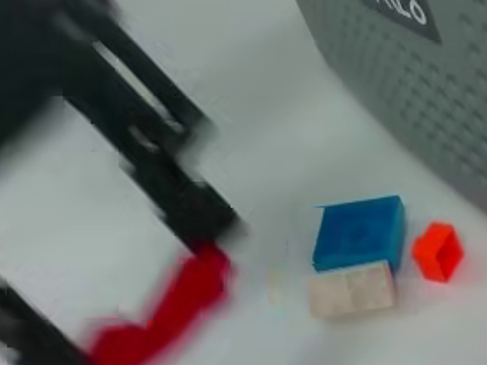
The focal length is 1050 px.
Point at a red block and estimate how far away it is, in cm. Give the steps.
Position in the image: (437, 250)
Edge pixels: (421, 270), (457, 234)
Size in the image = sqrt((457 - 421)^2 + (270 - 234)^2) = 51 px
Physical size ≈ 1.8 cm
Distance = focal length * physical size / size in the image = 1050 * 1.8 / 51 = 37.1 cm
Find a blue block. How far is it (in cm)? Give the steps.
Position in the image: (363, 231)
Edge pixels: (320, 234), (404, 234)
Size in the image = 404 - 320 = 84 px
Physical size ≈ 3.3 cm
Distance = focal length * physical size / size in the image = 1050 * 3.3 / 84 = 41.2 cm
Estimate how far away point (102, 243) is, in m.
0.485
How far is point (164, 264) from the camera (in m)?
0.456
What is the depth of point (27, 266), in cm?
49.6
